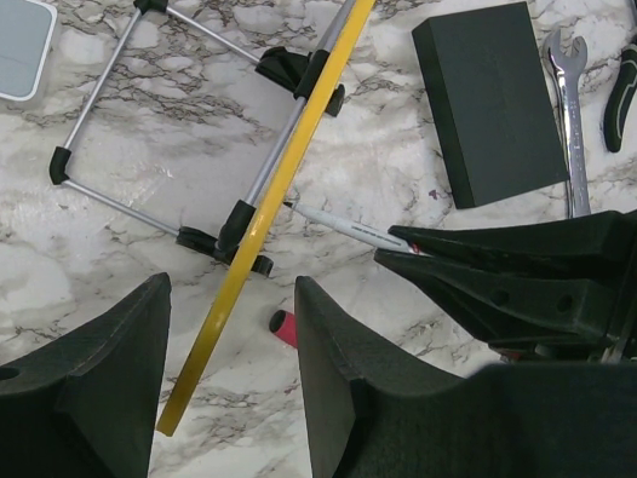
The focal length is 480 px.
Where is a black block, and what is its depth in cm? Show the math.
Pixel: (480, 57)
Edge pixels: (467, 12), (513, 195)
Apparent span = √((513 − 467)² + (195 − 12)²) = 189 px
Real span ≈ 15.5 cm
Distance from the camera = focal length × real span ÷ apparent span = 480 × 15.5 ÷ 189 = 39.4 cm
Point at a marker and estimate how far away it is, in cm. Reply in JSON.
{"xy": [383, 241], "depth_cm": 28.0}
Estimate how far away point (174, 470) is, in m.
0.35
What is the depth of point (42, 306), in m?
0.33
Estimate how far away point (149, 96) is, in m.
0.35
